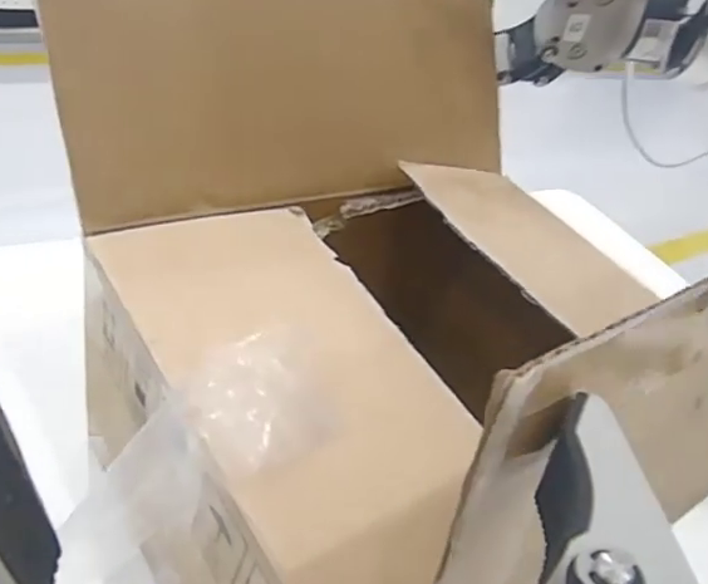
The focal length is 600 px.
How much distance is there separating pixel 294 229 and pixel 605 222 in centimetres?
63.9

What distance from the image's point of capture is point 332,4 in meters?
0.347

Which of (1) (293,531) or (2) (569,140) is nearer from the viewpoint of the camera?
(1) (293,531)

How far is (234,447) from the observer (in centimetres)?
20.5

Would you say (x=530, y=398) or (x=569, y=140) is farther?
(x=569, y=140)

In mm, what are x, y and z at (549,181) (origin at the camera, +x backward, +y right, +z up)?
(-2555, 766, 428)

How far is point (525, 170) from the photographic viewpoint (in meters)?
2.570

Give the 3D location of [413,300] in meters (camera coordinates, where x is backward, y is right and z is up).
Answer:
(-0.447, 0.043, -0.007)

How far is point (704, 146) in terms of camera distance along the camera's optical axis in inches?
139.27

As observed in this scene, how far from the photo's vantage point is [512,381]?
0.122 m

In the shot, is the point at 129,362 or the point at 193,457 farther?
the point at 129,362

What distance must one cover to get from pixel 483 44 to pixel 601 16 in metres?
0.070

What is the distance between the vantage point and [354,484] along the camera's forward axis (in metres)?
0.209

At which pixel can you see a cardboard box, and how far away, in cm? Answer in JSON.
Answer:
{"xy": [339, 459], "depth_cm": 21.5}

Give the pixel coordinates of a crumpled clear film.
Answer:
(240, 392)

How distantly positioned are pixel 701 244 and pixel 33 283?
2619 mm

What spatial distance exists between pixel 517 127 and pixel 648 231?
78.7cm

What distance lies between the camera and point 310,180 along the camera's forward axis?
0.356 metres

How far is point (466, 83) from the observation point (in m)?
0.421
